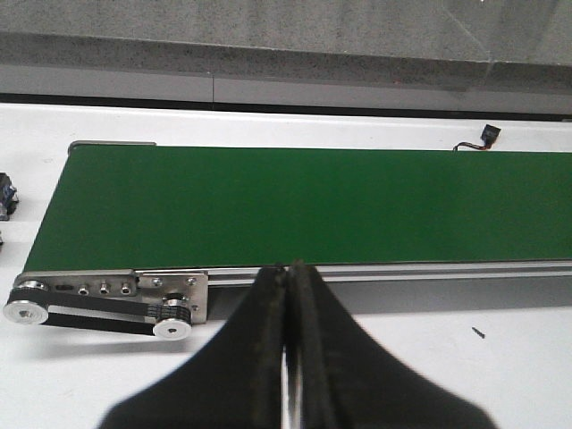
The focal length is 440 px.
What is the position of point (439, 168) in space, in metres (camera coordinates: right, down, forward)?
(0.155, -0.027, 0.448)

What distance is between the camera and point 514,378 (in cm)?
36.5

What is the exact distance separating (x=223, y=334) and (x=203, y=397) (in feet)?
0.068

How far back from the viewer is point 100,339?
1.155ft

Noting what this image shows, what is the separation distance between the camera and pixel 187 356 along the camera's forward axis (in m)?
0.351

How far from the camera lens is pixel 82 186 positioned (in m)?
0.379

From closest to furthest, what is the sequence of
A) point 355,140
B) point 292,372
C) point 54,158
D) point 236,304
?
point 292,372
point 236,304
point 54,158
point 355,140

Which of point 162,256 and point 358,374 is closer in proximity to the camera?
point 358,374

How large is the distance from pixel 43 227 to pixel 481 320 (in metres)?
0.382

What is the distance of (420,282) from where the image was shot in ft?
1.410

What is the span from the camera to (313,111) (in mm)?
636

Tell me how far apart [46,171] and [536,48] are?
0.677 metres

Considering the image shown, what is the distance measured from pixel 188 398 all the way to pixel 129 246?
0.970 ft

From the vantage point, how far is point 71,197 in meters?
0.368

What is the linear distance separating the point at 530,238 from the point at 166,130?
1.390 ft

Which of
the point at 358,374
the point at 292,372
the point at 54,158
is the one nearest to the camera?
the point at 358,374

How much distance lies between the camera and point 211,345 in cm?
7.7

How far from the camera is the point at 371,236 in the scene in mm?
369

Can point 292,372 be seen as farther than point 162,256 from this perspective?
No

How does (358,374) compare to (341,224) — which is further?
(341,224)

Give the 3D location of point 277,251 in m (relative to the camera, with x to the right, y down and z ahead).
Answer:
(-0.007, 0.045, 0.347)

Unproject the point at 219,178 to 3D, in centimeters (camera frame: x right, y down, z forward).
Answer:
(-6.2, -1.5, 40.4)

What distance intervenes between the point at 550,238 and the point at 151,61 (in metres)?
0.477
